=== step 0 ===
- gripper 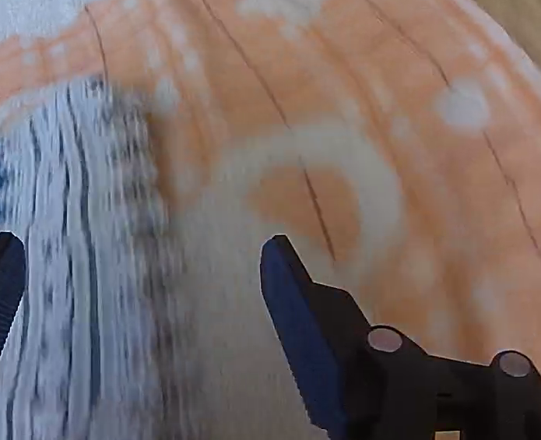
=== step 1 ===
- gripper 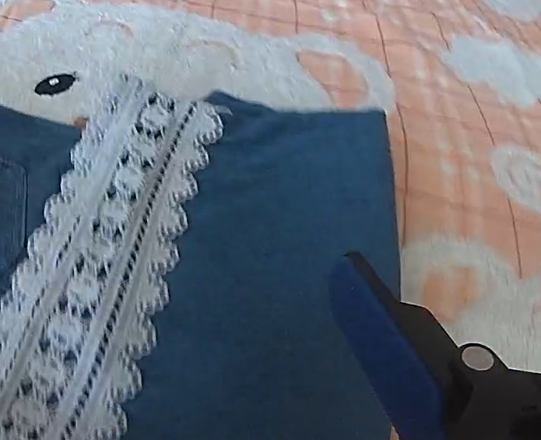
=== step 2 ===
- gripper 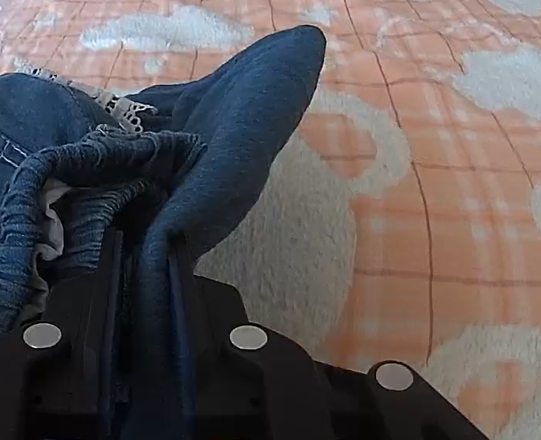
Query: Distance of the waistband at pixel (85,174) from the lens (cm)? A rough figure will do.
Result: About 12 cm
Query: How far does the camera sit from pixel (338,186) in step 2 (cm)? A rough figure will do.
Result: About 28 cm
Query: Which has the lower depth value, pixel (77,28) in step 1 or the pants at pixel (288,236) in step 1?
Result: The pants at pixel (288,236) in step 1
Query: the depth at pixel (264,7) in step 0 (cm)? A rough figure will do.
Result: About 24 cm
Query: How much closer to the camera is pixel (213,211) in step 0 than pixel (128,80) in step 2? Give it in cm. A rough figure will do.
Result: 19 cm
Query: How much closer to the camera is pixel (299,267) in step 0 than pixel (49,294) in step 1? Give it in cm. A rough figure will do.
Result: 8 cm
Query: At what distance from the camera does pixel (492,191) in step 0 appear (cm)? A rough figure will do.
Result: About 16 cm
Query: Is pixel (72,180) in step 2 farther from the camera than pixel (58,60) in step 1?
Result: No
